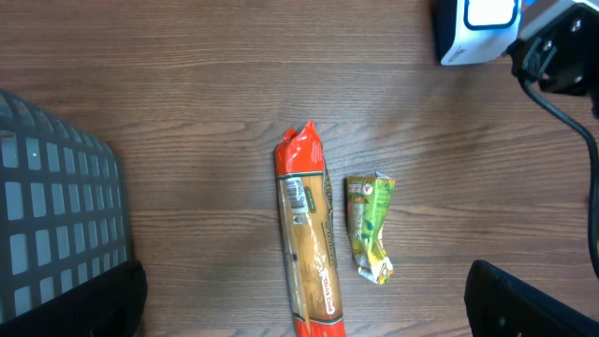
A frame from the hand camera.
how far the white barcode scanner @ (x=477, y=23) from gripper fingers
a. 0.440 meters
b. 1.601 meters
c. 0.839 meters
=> a
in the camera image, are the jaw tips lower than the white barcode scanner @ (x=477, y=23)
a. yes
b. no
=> a
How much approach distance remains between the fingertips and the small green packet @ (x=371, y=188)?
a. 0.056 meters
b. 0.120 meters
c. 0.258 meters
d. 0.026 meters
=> c
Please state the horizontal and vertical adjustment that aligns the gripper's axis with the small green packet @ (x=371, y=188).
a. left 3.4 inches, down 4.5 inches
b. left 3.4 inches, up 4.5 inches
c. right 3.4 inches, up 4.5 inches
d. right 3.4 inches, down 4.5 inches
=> d
